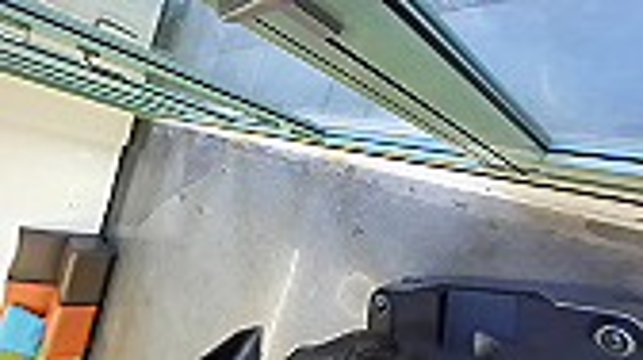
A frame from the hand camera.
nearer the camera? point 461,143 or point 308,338 Pretty sure it's point 461,143.
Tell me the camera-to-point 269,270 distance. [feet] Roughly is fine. 6 ft.
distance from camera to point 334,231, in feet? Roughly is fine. 5 ft or so.
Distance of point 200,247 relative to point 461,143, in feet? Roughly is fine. Roughly 7 ft.
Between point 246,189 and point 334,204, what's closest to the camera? Point 334,204 sits closer.
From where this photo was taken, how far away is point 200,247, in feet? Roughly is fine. About 8 ft from the camera.
